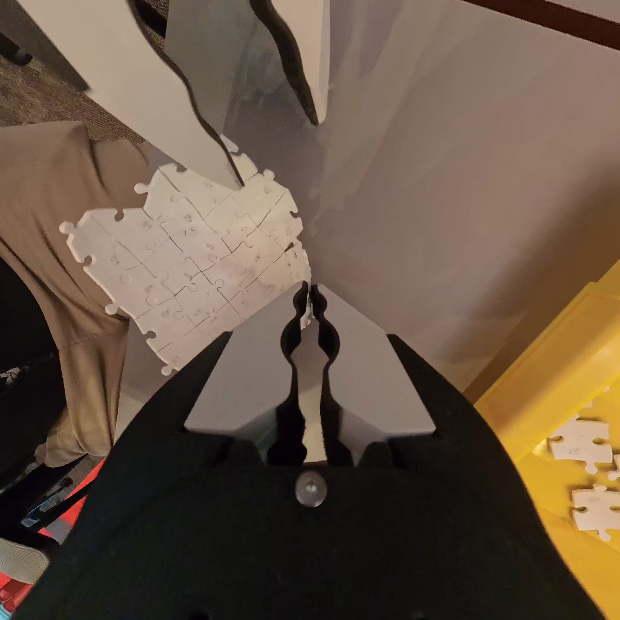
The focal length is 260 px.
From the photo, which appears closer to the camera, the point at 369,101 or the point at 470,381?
the point at 369,101

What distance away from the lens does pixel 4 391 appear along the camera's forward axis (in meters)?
0.269

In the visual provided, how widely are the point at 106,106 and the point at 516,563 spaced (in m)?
0.144

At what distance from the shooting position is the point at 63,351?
32.4cm

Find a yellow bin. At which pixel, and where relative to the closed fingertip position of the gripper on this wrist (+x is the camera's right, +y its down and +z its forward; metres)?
(536, 396), offset (0.096, 0.052, -0.042)

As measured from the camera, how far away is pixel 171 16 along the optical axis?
0.156 metres

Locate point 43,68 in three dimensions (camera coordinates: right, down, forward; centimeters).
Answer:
(-99.6, -90.2, 97.0)

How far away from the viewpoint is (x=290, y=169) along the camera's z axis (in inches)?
6.37

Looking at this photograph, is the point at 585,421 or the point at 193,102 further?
the point at 585,421

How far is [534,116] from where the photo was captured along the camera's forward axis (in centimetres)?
12.2

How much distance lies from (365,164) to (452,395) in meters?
0.132

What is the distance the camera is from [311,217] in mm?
167

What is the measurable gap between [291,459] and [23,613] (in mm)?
208

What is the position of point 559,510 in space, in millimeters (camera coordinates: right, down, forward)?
(164, 131, 171)

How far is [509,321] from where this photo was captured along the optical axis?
0.150 metres

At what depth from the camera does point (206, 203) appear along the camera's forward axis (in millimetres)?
149

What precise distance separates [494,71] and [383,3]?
0.063 meters
